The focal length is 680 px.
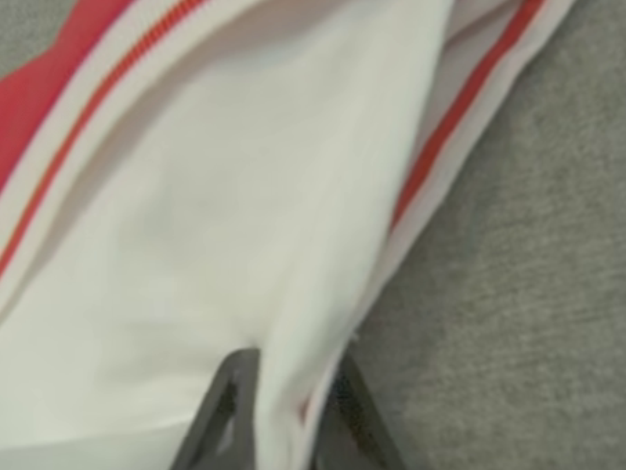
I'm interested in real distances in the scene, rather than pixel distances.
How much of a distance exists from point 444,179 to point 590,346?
0.03 metres

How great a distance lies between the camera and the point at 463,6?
0.10 meters

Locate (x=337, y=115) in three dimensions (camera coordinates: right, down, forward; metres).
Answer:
(0.003, -0.015, 0.091)

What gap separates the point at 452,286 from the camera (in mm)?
93

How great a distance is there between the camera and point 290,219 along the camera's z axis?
0.09 metres

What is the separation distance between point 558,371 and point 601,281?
0.01 metres

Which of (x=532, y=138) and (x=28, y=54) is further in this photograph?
(x=28, y=54)

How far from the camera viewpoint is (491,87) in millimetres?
101

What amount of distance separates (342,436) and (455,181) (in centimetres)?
4.0

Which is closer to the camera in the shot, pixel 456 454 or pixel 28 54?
pixel 456 454

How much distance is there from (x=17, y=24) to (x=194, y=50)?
0.10 meters

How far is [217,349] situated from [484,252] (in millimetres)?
39

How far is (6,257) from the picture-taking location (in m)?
0.11

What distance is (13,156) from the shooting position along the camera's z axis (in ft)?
0.39

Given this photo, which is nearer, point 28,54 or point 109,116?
point 109,116

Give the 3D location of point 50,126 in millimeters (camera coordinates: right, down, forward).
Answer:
(-41, -17, 106)

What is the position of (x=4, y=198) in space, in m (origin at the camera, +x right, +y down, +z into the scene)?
(-0.053, -0.006, 0.114)

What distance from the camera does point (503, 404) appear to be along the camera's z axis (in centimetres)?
8.4

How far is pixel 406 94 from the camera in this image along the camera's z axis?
0.09 meters

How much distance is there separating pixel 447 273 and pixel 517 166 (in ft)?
0.06

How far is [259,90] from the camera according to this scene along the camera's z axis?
0.304ft
